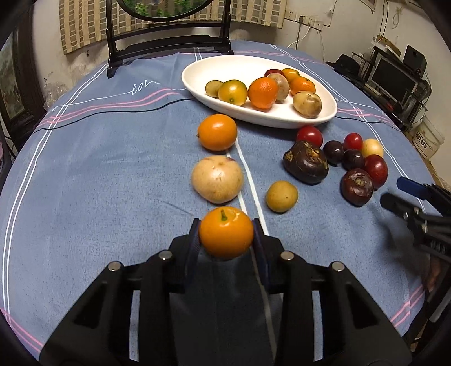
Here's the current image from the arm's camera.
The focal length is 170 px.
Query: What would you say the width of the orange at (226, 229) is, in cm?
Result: 3.3 cm
